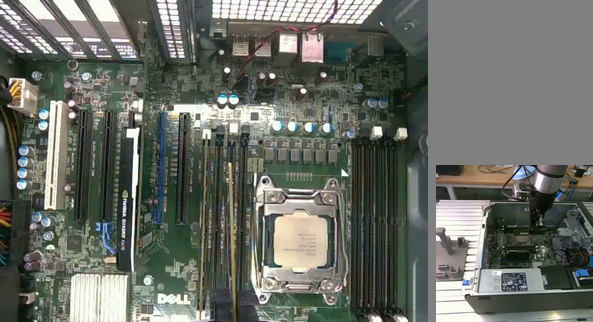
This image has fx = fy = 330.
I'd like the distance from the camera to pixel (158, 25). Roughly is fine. 22 cm
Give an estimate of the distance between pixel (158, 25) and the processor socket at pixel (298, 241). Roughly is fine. 19 cm
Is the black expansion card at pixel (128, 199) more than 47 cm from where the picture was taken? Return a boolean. false
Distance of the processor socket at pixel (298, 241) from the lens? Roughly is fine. 26 cm
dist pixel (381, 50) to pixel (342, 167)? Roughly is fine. 10 cm
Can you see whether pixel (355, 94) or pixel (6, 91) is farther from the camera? pixel (355, 94)
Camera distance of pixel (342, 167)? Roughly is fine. 28 cm
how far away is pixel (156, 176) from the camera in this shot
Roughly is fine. 25 cm
